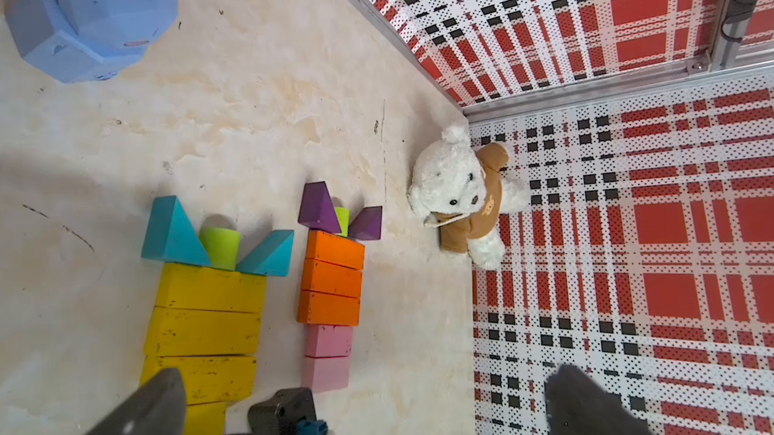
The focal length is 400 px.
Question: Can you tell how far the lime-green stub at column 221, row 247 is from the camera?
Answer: 32.4 cm.

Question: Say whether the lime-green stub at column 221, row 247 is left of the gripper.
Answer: Yes.

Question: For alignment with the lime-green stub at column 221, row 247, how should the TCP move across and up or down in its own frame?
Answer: Left: 11.8 cm; down: 11.4 cm.

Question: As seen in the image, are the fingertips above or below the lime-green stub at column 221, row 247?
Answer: Below.

